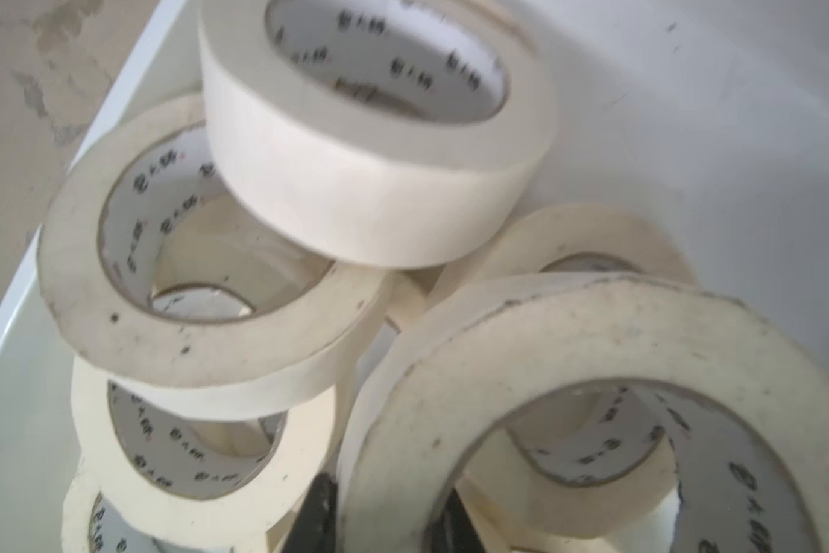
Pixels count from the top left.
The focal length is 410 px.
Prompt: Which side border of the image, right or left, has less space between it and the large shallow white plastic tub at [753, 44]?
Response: Right

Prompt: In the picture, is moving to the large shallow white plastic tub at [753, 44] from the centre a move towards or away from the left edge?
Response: Away from

